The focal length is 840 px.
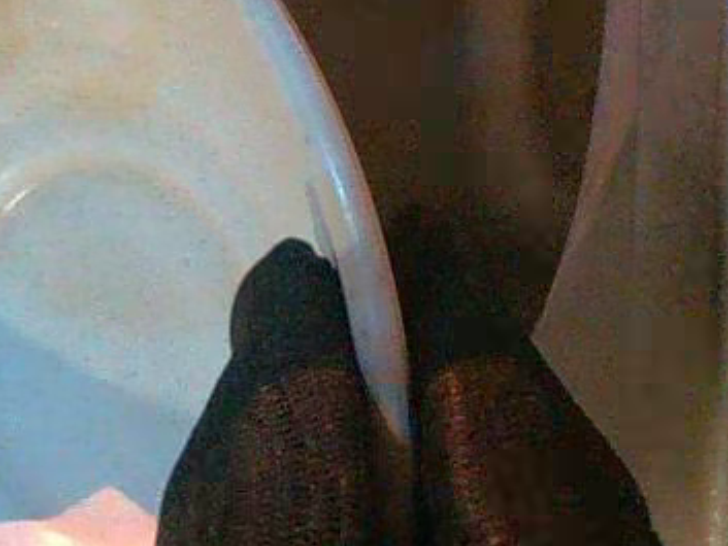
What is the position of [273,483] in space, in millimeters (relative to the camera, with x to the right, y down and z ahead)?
(-7, 16, 64)

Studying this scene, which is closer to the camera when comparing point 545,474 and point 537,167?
point 545,474

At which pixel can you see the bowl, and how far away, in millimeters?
(1, 281), 148 millimeters

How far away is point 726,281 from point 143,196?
0.086 m

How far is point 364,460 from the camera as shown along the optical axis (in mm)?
67

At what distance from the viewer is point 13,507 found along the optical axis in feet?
0.496

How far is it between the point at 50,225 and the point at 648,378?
0.101m

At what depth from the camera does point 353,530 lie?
0.205ft

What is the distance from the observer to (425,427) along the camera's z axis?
0.234ft

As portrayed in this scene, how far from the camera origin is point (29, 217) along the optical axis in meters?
0.142

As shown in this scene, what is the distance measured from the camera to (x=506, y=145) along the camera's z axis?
488mm

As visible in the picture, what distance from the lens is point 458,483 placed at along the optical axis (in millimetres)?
65

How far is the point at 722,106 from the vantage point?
0.374ft

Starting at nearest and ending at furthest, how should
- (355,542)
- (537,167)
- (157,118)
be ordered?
(355,542)
(157,118)
(537,167)

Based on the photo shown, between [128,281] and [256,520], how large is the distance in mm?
81

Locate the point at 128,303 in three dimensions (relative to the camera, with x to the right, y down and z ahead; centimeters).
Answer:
(-3.9, 0.5, 13.6)

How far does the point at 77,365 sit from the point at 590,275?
0.089m

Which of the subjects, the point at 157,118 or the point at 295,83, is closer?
the point at 295,83
